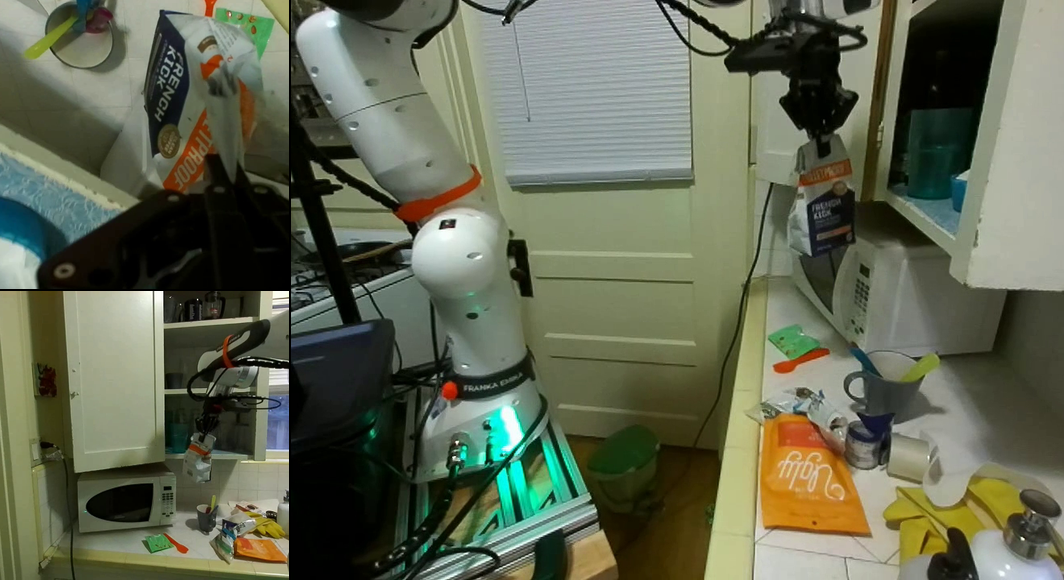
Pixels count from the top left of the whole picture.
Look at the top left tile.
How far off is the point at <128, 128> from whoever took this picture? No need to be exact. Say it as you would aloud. sixty-seven centimetres
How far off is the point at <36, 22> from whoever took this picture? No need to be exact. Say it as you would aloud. fifty-six centimetres
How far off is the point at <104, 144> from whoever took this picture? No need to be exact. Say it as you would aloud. seventy-five centimetres
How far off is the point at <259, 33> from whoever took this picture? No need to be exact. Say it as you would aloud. fifty-six centimetres
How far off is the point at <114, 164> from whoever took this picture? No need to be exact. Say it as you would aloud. sixty-nine centimetres
